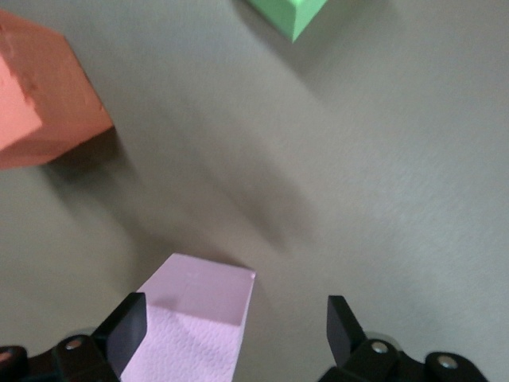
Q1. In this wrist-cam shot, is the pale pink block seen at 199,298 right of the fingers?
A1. no

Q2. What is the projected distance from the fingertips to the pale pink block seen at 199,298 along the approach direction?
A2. 0.6 cm

